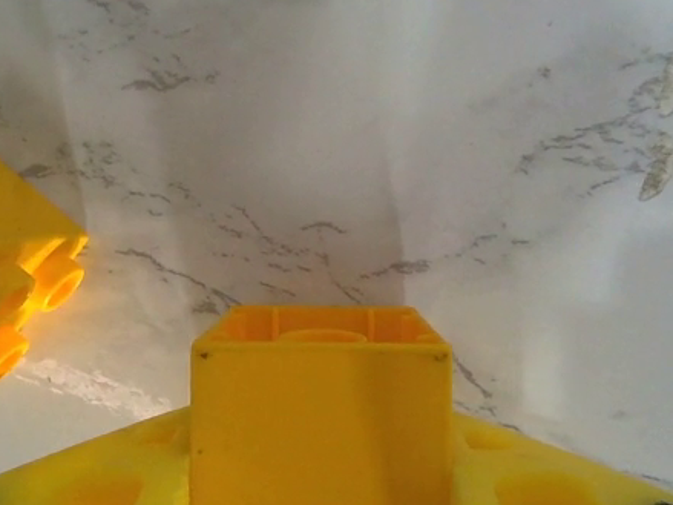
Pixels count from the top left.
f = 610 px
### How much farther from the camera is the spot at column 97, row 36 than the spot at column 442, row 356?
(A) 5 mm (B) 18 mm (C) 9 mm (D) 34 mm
(D)

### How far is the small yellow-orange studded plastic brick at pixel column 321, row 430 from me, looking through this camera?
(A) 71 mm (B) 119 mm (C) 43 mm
(A)

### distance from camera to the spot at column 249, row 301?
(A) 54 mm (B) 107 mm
(B)

